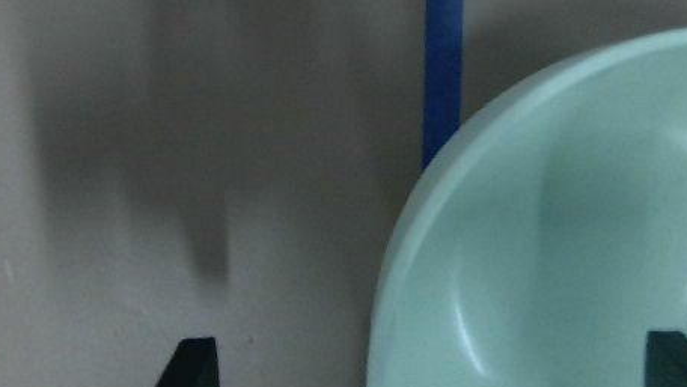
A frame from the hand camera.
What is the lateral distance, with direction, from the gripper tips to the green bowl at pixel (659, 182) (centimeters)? 6.4 cm to the right or so.
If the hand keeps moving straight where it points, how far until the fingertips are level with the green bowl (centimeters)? About 3.2 cm, forward only.
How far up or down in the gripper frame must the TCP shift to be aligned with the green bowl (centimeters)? It's 3.2 cm up.
